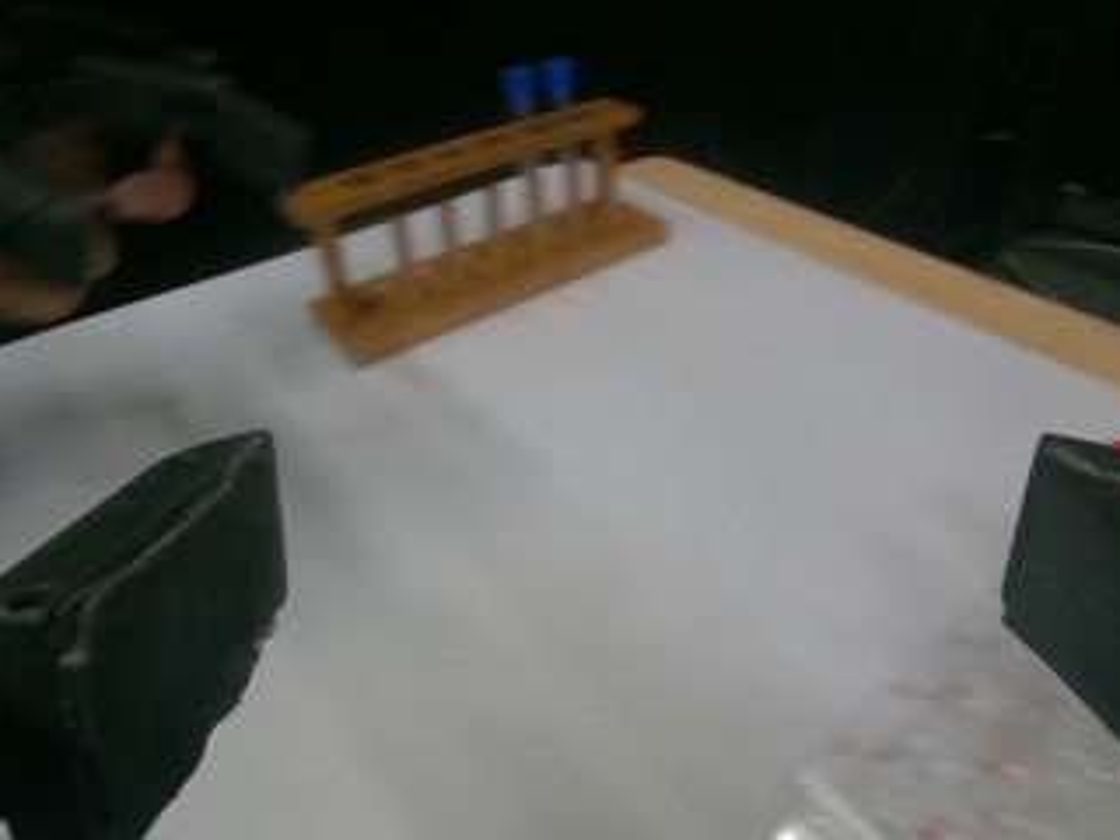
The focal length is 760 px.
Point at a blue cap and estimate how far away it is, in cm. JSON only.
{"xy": [558, 68], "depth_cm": 46.8}
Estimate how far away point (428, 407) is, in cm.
40.1
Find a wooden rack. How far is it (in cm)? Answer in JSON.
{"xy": [400, 306], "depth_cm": 45.7}
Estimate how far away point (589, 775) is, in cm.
24.6
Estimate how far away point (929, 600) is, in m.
0.291
